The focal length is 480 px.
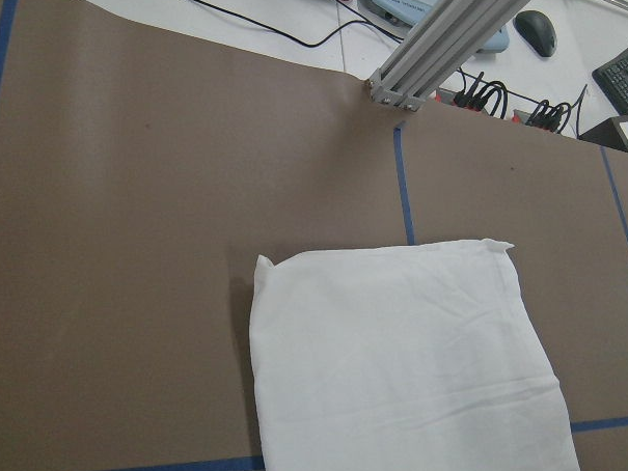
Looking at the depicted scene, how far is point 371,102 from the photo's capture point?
1.867 ft

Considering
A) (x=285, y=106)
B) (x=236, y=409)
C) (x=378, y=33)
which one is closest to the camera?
(x=236, y=409)

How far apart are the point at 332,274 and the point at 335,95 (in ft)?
0.703

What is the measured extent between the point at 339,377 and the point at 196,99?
293 mm

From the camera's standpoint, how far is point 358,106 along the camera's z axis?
21.98 inches

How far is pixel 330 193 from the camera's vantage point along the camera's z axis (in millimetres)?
497

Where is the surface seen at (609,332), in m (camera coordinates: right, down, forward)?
(0.373, 0.123, 0.609)

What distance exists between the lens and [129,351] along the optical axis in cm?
36.0

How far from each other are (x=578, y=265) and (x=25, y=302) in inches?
24.51

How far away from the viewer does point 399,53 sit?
0.519 metres

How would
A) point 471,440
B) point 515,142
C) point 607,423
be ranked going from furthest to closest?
point 515,142
point 607,423
point 471,440

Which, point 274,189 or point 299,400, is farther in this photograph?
point 274,189

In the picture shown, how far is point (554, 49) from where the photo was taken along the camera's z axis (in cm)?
100.5

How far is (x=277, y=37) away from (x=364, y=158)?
269 mm

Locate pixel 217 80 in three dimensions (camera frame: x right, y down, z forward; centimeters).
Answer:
(-9.7, -15.6, 48.4)

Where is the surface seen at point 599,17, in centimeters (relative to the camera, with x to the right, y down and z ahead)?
(69.8, -53.5, 118.2)

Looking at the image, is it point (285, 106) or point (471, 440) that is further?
point (285, 106)

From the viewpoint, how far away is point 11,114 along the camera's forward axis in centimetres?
38.4

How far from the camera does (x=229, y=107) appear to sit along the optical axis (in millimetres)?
480

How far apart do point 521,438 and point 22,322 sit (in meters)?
0.460

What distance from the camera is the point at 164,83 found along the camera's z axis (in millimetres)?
457

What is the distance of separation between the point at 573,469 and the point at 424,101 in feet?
1.416
